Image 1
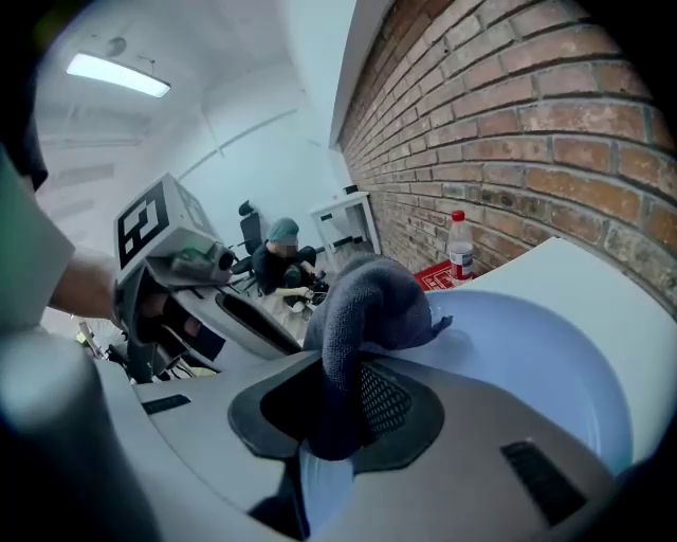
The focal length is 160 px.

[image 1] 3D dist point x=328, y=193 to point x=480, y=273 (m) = 2.09
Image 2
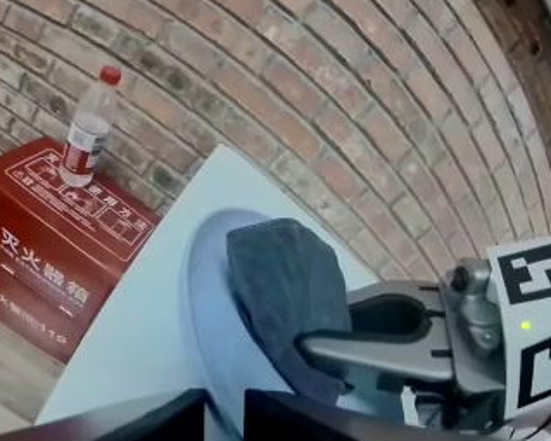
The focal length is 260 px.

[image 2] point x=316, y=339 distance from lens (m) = 0.17
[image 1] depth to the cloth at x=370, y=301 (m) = 0.09
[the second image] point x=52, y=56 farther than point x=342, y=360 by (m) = 0.23
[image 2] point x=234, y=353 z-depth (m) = 0.15
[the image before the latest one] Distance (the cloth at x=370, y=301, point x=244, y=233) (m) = 2.50
